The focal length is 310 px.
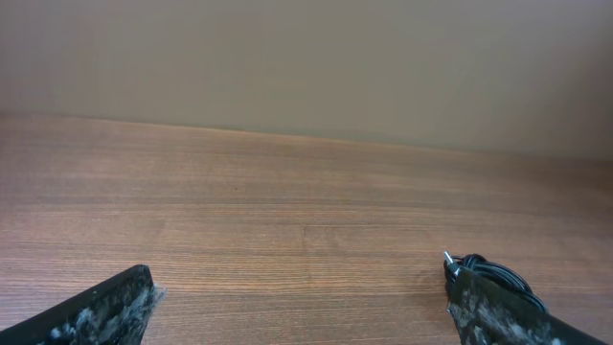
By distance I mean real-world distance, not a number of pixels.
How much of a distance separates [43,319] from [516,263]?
463 mm

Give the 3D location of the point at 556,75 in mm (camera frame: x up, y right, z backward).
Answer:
(205, 520, -641)

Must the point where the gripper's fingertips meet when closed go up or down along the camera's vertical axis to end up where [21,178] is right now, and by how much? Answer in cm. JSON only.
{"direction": "up", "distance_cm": 2.7}

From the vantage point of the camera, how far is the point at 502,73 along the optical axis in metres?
0.624

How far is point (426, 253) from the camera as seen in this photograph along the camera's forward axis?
0.378 metres

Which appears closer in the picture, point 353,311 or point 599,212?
point 353,311

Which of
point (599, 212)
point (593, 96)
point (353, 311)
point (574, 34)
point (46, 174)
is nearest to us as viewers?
point (353, 311)

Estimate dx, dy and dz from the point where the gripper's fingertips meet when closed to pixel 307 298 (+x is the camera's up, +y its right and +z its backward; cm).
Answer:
(-8.6, 0.2, -20.2)

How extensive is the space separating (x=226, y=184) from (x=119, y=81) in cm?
29.9

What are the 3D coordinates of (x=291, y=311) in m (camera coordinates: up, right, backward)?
(-0.126, -0.014, -0.281)

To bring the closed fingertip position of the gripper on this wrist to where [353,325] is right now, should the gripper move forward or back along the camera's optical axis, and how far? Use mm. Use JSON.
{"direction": "forward", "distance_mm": 184}

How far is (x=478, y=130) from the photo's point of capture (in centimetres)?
69.0

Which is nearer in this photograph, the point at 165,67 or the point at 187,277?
the point at 187,277

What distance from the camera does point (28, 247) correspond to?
298mm

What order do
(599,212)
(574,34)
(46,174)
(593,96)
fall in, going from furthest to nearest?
1. (593,96)
2. (574,34)
3. (599,212)
4. (46,174)

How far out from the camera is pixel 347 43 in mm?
559

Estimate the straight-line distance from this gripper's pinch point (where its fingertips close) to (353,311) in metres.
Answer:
0.223

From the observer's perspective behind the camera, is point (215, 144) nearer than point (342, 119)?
Yes

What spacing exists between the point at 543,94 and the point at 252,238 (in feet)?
2.269

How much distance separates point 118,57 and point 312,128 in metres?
0.368

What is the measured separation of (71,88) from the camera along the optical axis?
0.540 m

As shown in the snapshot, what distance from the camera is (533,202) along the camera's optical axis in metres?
0.532

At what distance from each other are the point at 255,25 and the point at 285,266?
1.337 feet

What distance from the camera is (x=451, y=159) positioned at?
0.639 metres

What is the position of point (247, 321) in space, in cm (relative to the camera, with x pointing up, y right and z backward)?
(-12.8, -5.1, -26.7)

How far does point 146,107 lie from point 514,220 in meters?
0.657

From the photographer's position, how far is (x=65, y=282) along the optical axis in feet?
0.892
